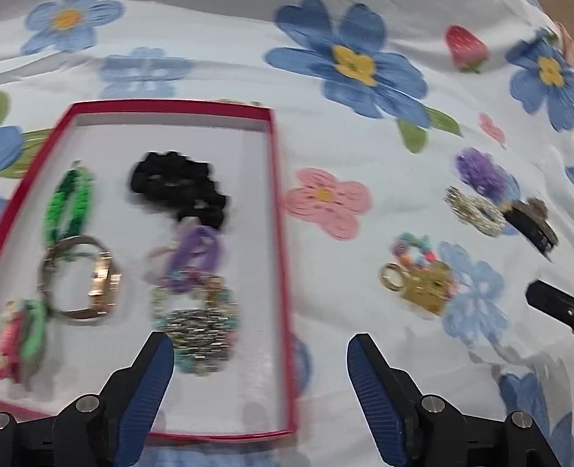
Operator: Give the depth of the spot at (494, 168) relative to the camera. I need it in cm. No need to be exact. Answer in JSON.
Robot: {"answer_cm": 38}
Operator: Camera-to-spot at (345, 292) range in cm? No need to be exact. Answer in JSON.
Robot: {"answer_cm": 24}
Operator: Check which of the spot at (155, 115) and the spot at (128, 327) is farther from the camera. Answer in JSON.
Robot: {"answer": "spot at (155, 115)"}
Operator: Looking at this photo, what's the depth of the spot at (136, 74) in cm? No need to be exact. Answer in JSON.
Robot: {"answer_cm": 33}
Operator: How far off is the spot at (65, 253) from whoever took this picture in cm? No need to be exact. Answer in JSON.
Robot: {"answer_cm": 20}
